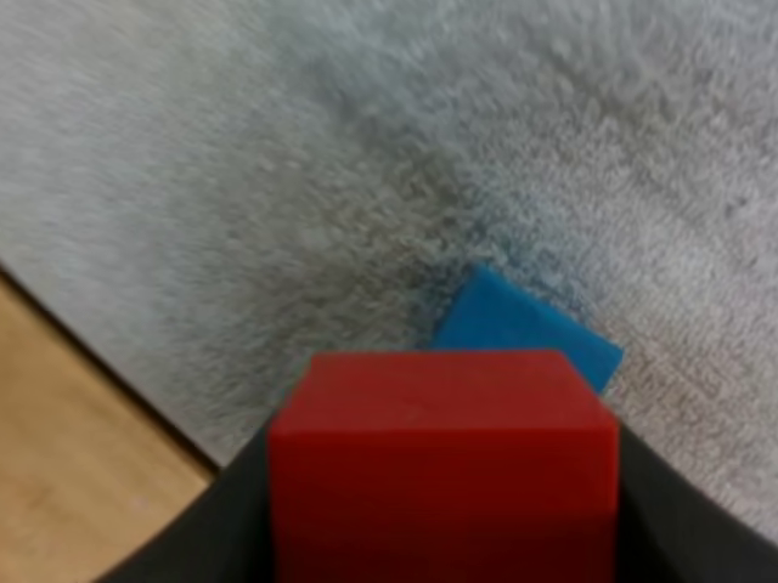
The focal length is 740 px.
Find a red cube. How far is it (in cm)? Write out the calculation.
Location: (444, 462)
Edge pixels: (270, 466), (618, 466)
Span in pixels = 618 - 270 = 348 px
Real span ≈ 4.2 cm
Depth = focal length * real span / span in pixels = 740 * 4.2 / 348 = 8.9 cm
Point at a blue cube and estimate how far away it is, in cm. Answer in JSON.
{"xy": [523, 329], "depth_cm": 17.7}
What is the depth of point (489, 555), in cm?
9.1
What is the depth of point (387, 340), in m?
0.218
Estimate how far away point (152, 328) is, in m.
0.221
